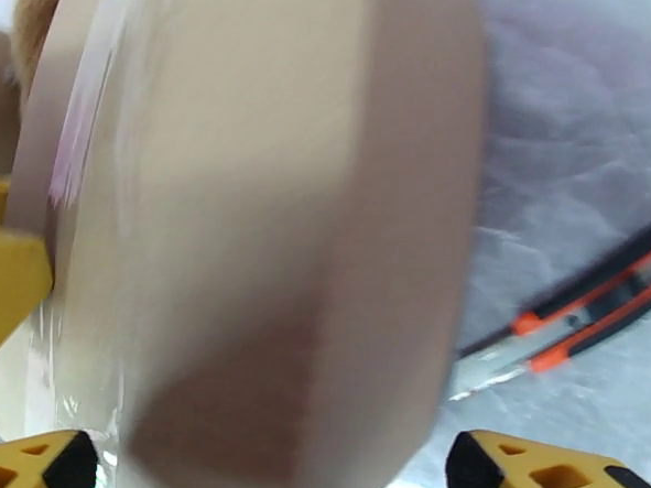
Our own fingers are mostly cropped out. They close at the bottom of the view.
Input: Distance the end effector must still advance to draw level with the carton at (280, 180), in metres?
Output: 0.019 metres
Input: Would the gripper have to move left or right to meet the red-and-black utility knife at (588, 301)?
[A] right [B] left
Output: A
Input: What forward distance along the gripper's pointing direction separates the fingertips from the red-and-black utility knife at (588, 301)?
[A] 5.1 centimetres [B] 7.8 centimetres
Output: B
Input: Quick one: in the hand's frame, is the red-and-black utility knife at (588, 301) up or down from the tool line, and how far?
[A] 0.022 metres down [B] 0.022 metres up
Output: A
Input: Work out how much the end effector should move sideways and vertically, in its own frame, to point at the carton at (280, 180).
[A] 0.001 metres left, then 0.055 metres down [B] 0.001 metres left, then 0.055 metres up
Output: B
